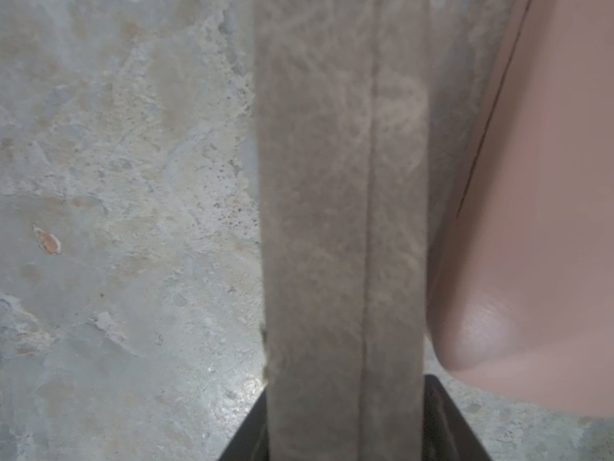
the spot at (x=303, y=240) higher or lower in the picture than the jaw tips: higher
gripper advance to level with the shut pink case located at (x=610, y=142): 0.9 in
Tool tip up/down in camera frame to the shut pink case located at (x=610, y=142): up
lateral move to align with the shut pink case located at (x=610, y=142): right 2.7 in
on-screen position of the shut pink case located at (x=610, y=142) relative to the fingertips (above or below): above
